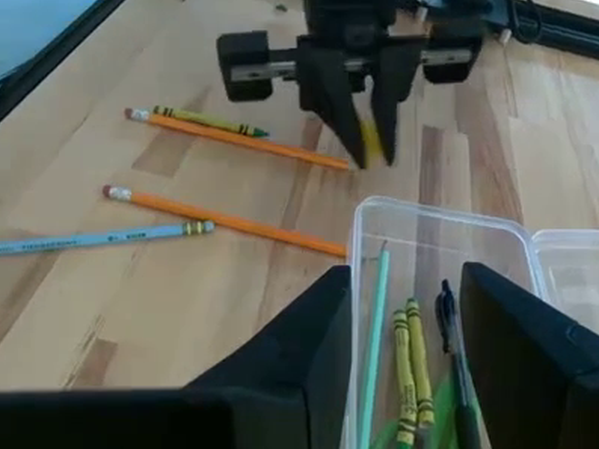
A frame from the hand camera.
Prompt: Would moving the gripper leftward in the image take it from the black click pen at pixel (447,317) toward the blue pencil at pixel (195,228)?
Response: Yes

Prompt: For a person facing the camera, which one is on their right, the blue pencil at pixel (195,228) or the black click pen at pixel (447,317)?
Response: The blue pencil

